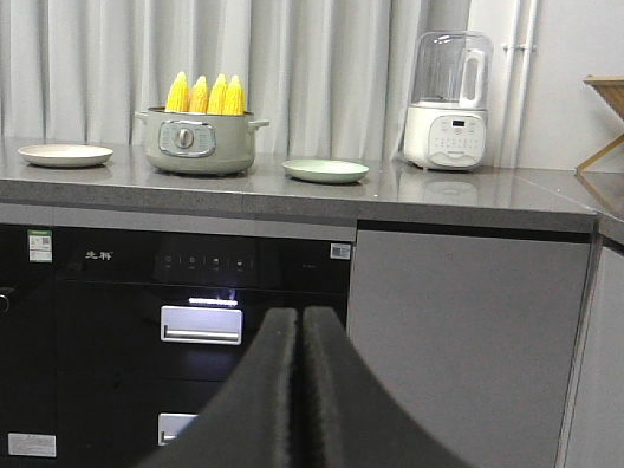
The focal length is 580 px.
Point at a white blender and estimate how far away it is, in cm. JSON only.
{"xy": [446, 123], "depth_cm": 151.9}
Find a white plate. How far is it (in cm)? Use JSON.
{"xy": [44, 155], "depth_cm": 130.9}
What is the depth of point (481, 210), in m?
1.125
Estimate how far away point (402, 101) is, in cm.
170.4
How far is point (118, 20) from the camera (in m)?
1.670
